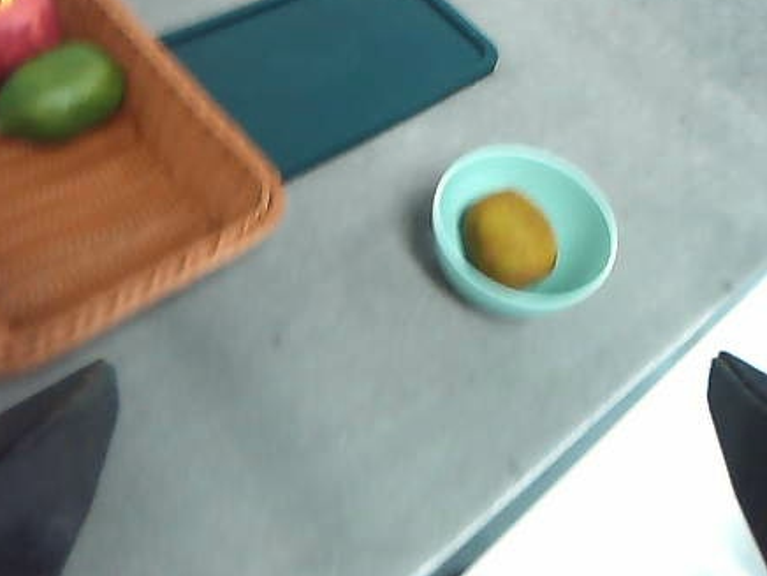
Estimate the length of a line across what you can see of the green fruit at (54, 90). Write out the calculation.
Real size: about 5.3 cm
Endpoints: (37, 56), (76, 133)
Size in pixels = sqrt((76 - 37)^2 + (133 - 56)^2) = 86 px
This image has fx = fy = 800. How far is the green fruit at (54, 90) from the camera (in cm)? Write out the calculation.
Depth = focal length * real size / size in pixels = 800 * 5.3 / 86 = 49.3 cm
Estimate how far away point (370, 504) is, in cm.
43.7
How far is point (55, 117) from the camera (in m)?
0.50
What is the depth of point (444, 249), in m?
0.50
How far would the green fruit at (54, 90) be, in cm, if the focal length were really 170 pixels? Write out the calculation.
Depth = focal length * real size / size in pixels = 170 * 5.3 / 86 = 10.5 cm
